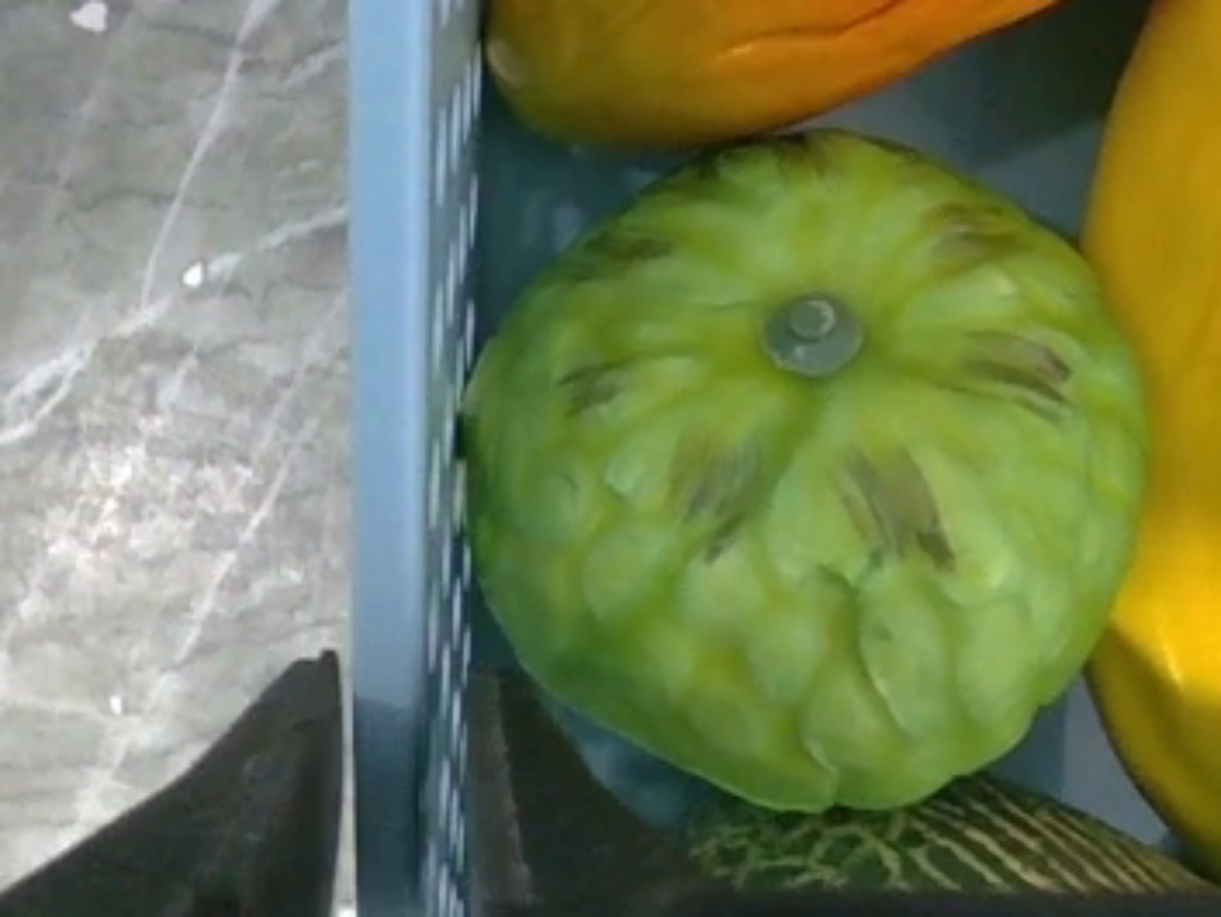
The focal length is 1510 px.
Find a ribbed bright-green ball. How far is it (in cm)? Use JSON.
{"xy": [807, 461], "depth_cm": 14.4}
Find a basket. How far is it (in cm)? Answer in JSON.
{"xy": [409, 202], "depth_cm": 11.5}
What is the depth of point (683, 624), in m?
0.146
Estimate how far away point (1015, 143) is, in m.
0.191
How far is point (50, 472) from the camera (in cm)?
21.6
